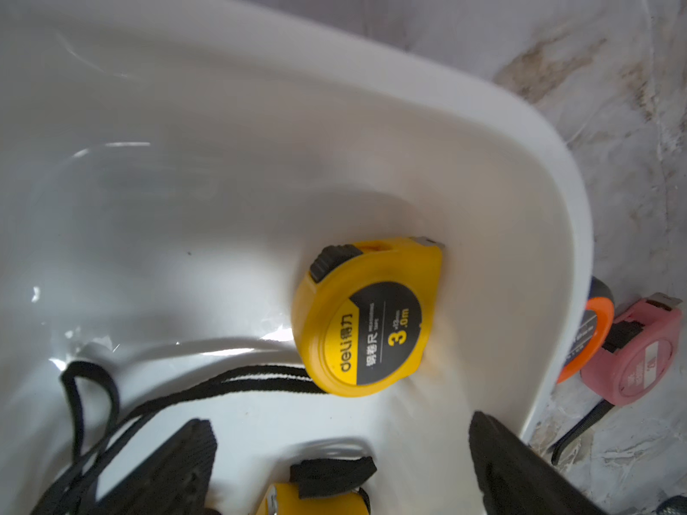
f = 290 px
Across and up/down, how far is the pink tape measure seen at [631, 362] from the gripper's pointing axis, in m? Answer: right 0.178 / down 0.040
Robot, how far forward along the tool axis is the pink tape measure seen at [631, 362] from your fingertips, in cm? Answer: 7.2
